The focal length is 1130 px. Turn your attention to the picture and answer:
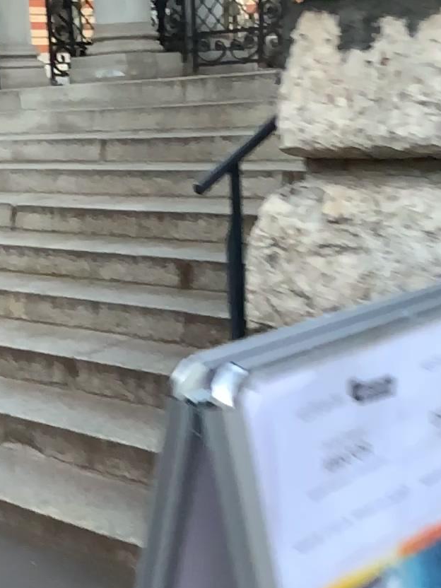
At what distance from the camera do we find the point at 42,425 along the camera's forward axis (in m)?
3.92

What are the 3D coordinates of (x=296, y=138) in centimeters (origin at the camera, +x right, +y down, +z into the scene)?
(17, -34, 257)

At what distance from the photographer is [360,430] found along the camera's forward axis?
3.94ft

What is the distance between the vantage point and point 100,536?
333cm

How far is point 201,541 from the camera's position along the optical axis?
1.16 m

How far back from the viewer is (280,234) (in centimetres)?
263

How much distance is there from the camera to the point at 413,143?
7.85 feet

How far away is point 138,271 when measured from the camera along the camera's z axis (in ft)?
15.4

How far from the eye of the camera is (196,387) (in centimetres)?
113

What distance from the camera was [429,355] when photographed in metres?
1.26

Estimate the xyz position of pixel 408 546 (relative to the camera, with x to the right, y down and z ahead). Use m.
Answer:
(0.20, 0.27, 1.21)
